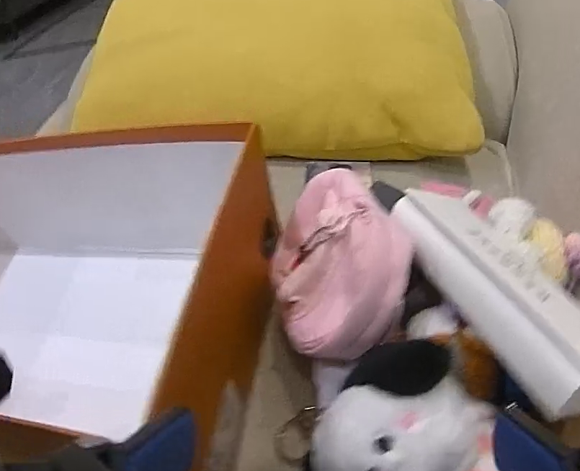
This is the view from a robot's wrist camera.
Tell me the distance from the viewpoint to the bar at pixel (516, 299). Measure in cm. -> The bar at pixel (516, 299) sits about 22.2 centimeters away.
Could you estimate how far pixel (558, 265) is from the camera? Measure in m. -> It's roughly 0.303 meters from the lens.
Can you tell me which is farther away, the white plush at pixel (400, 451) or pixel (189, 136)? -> My answer is pixel (189, 136).
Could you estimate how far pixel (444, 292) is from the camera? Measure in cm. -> That's 26.3 centimeters.
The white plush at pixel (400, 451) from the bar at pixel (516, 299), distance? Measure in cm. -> My estimate is 8.5 centimeters.
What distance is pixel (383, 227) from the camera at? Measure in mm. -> 268 millimeters from the camera.
